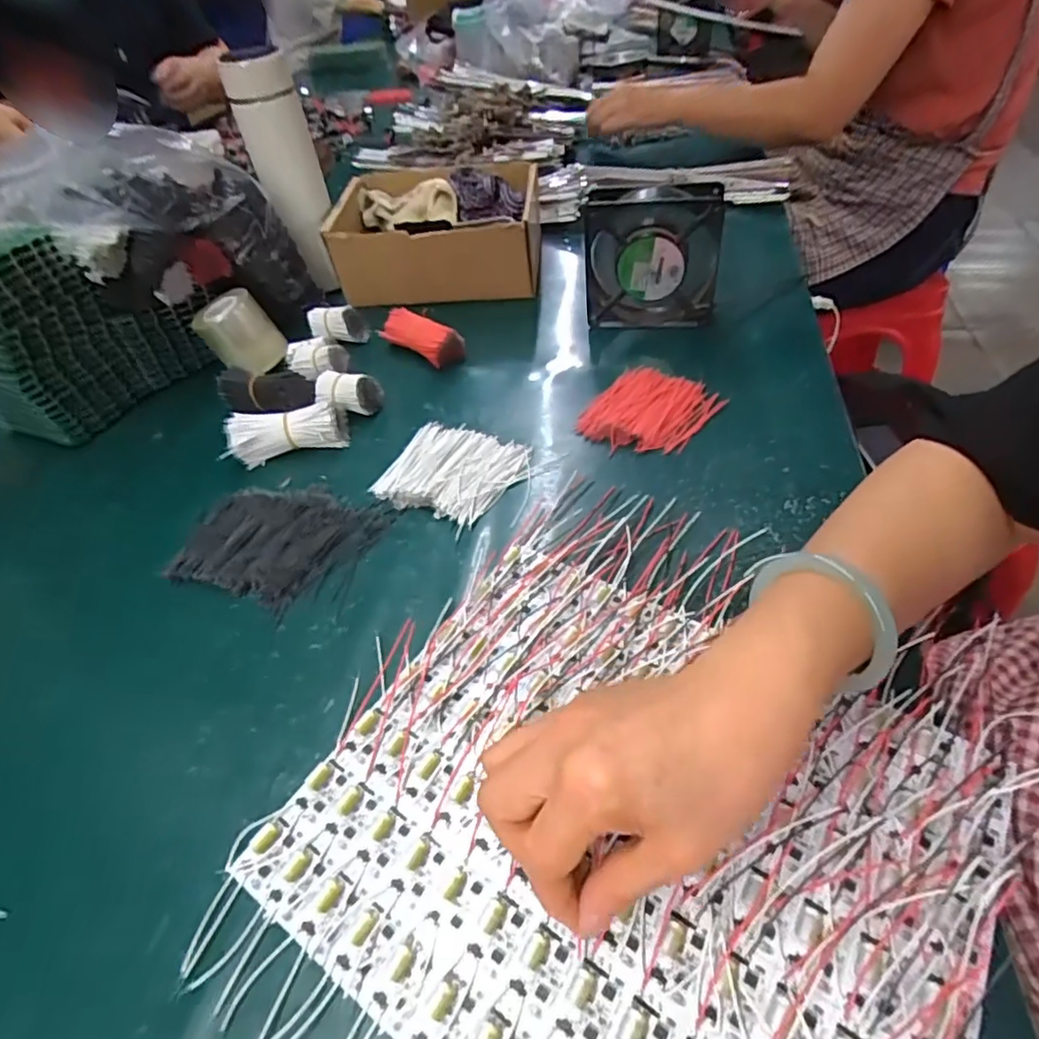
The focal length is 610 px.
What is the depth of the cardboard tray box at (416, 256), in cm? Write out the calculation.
Edge pixels: (323, 241), (540, 228)
Physical size ≈ 24.8 cm
Apparent size = √((540 − 323)² + (241 − 228)²) = 217 px
Depth = focal length × physical size ÷ apparent size = 610 × 24.8 ÷ 217 = 69.7 cm
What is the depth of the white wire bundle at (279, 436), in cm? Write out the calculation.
Edge pixels: (226, 445), (349, 429)
Physical size ≈ 10.2 cm
Apparent size = √((349 − 226)² + (445 − 429)²) = 124 px
Depth = focal length × physical size ÷ apparent size = 610 × 10.2 ÷ 124 = 50.2 cm
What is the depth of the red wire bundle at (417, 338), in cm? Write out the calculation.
Edge pixels: (386, 319), (463, 358)
Physical size ≈ 8.5 cm
Apparent size = √((463 − 386)² + (358 − 319)²) = 86 px
Depth = focal length × physical size ÷ apparent size = 610 × 8.5 ÷ 86 = 60.3 cm
